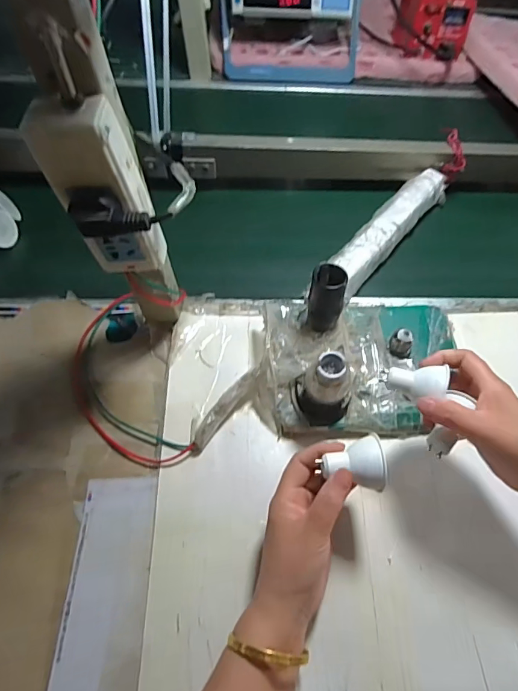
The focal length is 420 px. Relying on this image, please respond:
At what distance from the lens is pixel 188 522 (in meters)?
0.404

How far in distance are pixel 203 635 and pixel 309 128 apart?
883mm

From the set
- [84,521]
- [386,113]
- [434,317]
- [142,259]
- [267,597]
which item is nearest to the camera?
[267,597]

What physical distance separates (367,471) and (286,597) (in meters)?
0.113

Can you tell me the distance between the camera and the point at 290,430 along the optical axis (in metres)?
0.441

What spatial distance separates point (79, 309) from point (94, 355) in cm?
6.4

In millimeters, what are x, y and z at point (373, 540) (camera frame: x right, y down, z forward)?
(110, 185, 391)

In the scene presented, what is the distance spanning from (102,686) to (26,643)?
73 mm

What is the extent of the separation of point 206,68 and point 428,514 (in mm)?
852

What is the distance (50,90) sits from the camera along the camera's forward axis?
278mm

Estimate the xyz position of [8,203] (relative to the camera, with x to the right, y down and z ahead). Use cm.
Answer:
(-34.5, -19.8, 62.0)

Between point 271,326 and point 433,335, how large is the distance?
19.6 centimetres

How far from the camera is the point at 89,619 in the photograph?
1.227 ft

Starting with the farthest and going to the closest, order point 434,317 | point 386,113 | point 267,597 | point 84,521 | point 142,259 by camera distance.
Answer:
point 386,113
point 434,317
point 84,521
point 142,259
point 267,597

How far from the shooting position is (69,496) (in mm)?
426

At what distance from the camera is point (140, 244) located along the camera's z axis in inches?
13.70

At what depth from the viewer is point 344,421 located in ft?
1.435

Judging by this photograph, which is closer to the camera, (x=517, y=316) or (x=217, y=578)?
(x=217, y=578)

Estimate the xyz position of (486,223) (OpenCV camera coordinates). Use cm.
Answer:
(41.9, -22.3, 74.0)

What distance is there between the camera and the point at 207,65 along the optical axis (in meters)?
0.812

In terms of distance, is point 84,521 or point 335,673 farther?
point 84,521

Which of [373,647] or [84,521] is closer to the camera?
[373,647]

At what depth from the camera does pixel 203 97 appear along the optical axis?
0.818 m
